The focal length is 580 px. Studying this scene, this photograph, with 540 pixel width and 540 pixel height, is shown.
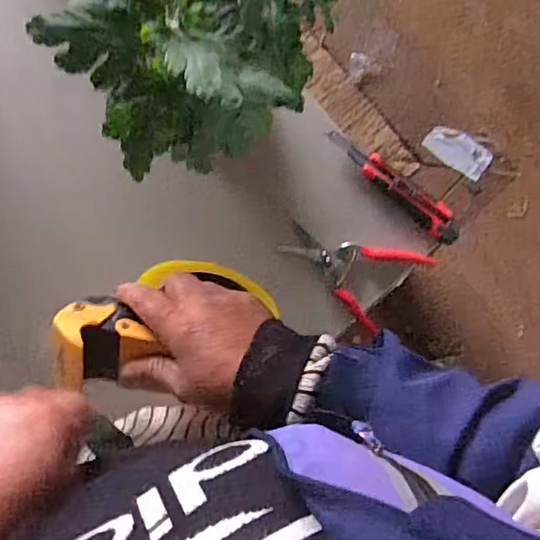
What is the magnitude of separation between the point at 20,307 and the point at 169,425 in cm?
33.2

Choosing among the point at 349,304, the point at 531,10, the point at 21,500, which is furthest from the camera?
the point at 531,10

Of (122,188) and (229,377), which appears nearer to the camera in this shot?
(229,377)

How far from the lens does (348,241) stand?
0.684 meters

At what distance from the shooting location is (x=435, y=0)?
151.4 centimetres

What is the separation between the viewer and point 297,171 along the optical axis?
2.267 feet

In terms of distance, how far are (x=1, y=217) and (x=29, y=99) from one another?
0.473 ft

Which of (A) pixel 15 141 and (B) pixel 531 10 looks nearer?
(A) pixel 15 141

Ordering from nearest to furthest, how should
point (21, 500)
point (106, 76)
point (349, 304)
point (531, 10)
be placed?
point (21, 500), point (106, 76), point (349, 304), point (531, 10)

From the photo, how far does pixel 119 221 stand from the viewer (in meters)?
0.716

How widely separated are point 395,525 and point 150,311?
10.78 inches

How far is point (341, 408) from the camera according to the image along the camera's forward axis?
1.182 ft

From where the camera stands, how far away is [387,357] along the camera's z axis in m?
0.383

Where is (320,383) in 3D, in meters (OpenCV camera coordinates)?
(0.033, 0.073, 0.370)

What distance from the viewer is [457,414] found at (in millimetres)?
354

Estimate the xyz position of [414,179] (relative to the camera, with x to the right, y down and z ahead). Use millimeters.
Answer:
(178, -110, 713)

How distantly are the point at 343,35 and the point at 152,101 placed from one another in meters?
0.377

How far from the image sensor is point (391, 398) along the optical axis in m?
0.363

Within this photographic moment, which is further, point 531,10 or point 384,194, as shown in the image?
point 531,10

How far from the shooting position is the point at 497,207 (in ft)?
4.937

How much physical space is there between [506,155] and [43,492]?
146.3 centimetres

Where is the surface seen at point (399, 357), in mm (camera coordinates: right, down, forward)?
(88, 60, 385)

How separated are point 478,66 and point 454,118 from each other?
13.7cm
